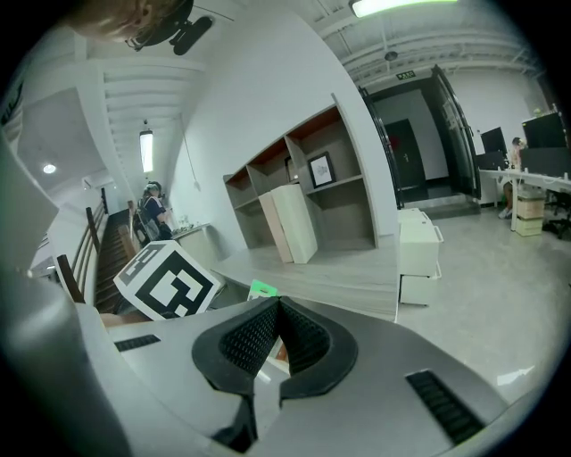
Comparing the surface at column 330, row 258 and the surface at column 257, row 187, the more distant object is the surface at column 257, row 187.
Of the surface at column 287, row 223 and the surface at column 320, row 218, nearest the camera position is the surface at column 287, row 223.
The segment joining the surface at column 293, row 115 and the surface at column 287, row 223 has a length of 536 mm.
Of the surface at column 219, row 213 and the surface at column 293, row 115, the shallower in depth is the surface at column 293, row 115.
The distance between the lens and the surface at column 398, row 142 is 1907 mm.
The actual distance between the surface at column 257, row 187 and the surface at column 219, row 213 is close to 788 mm.
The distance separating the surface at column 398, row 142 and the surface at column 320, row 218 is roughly 2941 mm.
